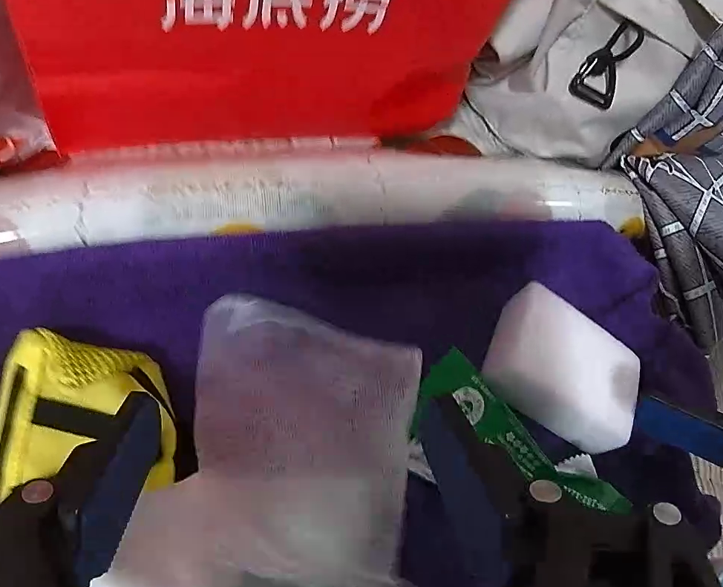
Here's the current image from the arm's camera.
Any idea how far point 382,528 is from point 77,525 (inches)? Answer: 4.6 in.
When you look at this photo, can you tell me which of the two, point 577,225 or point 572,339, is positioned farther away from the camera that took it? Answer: Point 577,225.
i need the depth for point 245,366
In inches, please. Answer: 6.2 in.
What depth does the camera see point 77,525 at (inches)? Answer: 2.4 in.
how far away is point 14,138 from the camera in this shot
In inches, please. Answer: 6.9 in.
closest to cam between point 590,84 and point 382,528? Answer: Point 382,528.
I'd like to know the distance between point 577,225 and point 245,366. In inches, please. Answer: 7.3 in.
